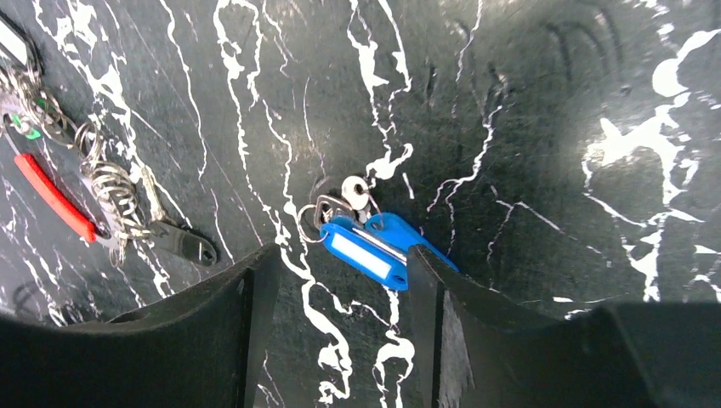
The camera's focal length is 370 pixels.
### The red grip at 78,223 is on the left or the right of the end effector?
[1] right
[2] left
2

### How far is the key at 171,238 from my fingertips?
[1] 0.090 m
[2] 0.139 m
2

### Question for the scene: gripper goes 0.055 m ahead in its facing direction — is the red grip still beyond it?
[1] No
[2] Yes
2

